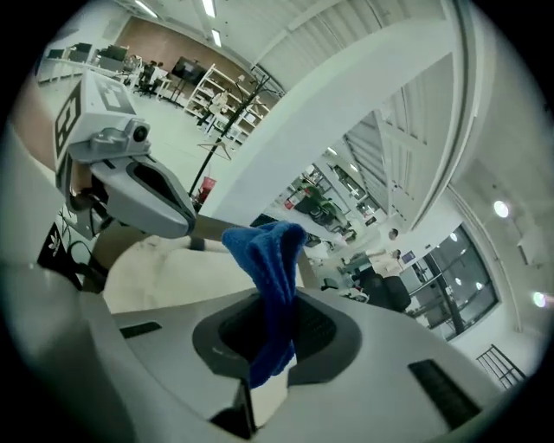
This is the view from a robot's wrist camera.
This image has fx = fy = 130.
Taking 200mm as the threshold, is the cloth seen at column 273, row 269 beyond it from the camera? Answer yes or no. No.
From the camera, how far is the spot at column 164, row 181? It's about 10cm away.
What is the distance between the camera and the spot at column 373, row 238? The camera is 434cm from the spot at column 373, row 238.
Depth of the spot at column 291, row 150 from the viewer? Approximately 45cm.
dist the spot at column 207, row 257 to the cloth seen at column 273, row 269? The distance is about 15cm.
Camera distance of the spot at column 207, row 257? Approximately 18cm.
